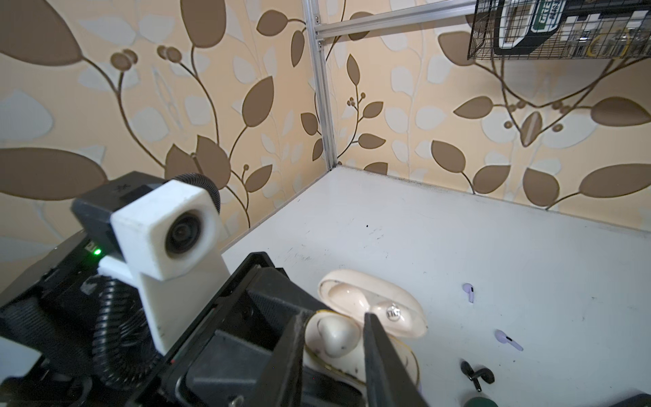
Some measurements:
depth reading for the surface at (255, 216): 722 mm
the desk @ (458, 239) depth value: 515 mm
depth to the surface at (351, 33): 673 mm
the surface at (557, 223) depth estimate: 515 mm
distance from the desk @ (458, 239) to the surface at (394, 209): 172 mm
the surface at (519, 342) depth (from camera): 338 mm
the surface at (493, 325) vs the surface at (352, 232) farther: the surface at (352, 232)
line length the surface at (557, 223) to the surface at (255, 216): 780 mm
